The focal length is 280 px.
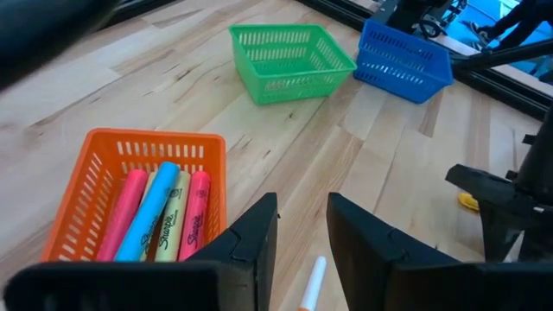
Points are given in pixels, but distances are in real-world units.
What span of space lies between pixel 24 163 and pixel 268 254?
0.300 m

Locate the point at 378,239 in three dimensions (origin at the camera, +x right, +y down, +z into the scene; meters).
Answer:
(0.025, 0.020, 0.069)

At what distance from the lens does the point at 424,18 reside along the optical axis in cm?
53.7

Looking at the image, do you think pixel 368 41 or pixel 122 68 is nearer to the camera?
pixel 122 68

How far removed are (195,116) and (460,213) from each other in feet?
1.135

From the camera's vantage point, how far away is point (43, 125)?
0.289m

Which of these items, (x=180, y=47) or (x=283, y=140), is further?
(x=180, y=47)

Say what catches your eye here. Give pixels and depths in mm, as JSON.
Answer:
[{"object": "orange bin", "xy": [130, 199], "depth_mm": 243}]

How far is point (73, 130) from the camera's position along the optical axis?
0.293 m

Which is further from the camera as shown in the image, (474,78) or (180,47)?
(474,78)

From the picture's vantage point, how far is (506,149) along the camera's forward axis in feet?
1.457

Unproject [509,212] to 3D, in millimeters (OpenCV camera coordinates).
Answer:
(225, 53, 270)

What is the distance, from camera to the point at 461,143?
0.426m

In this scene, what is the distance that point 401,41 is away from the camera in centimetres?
50.1

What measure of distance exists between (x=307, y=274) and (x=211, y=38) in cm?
37.9

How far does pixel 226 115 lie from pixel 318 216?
0.552 feet

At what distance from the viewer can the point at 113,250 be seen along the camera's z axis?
0.711 feet

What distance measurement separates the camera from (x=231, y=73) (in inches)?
15.99
